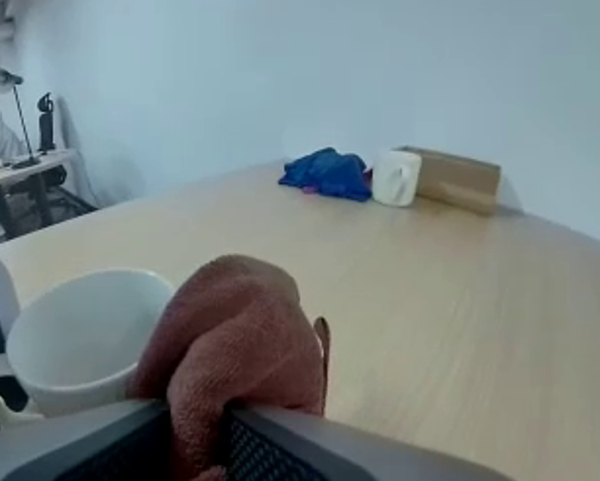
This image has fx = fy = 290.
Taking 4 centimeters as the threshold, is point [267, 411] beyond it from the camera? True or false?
True
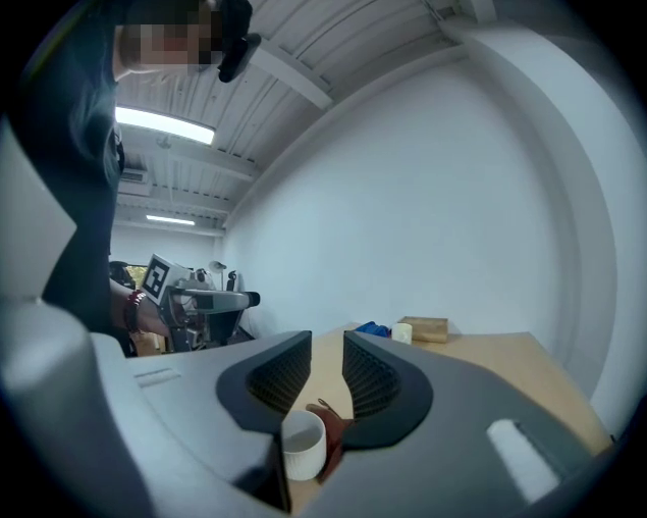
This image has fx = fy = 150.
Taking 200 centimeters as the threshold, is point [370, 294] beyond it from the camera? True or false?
False
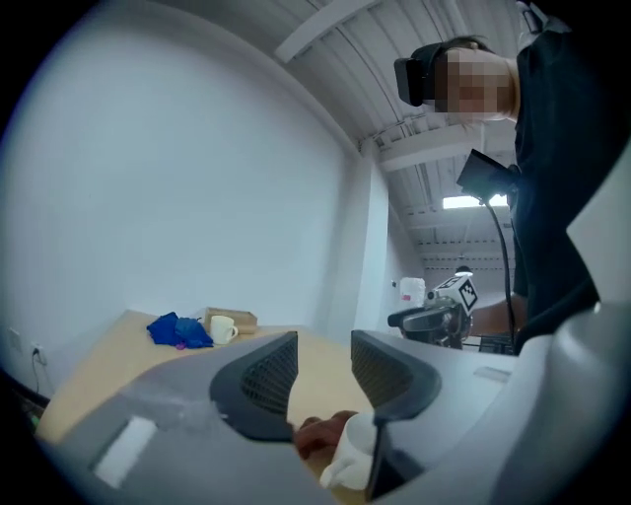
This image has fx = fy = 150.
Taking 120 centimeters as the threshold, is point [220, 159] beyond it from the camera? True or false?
False
